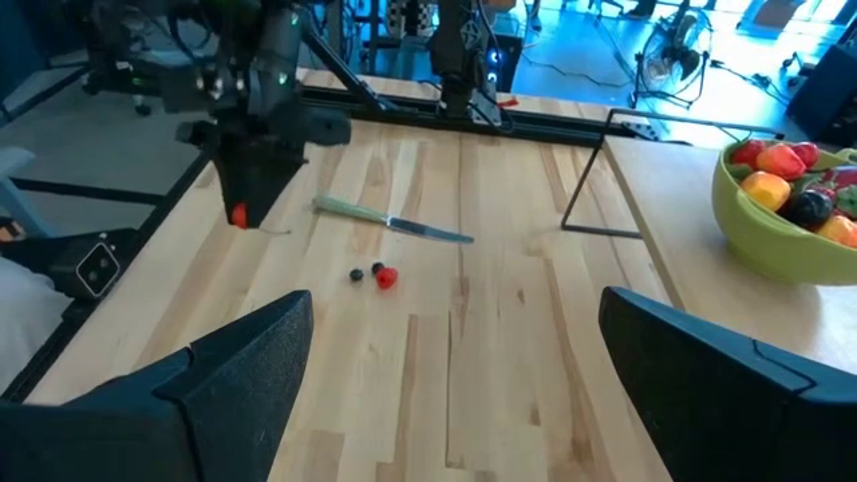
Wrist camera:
The remaining forward travel before the fingers are even with the green two-handled bowl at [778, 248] is 187 mm.
The remaining forward travel before the fingers are even with the red berry at [388, 275] is 354 mm.
The lateral shift required before the jaws line up with the red berry at [388, 275] is 53 mm to the left.
